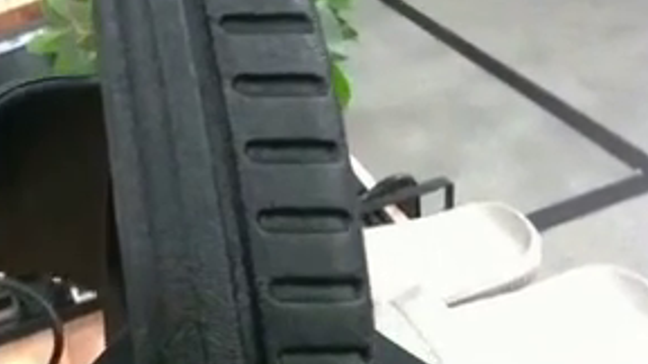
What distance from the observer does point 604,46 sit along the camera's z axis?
2.71m

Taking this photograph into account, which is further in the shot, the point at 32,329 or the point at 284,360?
the point at 32,329

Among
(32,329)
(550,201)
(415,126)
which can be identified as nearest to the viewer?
(32,329)

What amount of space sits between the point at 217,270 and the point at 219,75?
2.0 centimetres

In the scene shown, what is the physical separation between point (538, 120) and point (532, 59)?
37.2 centimetres

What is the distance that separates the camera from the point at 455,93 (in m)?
2.60

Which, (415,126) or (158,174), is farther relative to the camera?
(415,126)

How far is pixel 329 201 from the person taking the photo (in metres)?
0.07

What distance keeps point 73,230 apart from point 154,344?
91mm

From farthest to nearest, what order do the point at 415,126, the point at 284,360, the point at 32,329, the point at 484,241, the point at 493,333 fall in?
the point at 415,126 → the point at 32,329 → the point at 484,241 → the point at 493,333 → the point at 284,360

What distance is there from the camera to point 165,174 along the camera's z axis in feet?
0.23

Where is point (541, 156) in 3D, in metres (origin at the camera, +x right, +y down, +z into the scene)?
(0.611, -0.075, 2.280)

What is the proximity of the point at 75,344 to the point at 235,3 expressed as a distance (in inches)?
28.42

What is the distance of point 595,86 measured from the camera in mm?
2534

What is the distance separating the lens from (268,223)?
69 millimetres

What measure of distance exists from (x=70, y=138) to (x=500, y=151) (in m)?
2.25

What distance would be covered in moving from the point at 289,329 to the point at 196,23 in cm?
3.2

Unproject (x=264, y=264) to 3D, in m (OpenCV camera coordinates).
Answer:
(-0.006, 0.008, 0.067)

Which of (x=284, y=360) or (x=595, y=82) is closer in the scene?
(x=284, y=360)

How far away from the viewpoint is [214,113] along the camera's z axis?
71mm

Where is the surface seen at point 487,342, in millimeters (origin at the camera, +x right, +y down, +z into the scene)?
(89, 91, 439)

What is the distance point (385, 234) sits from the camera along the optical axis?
552 mm

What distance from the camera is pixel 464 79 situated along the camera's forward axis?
2658mm
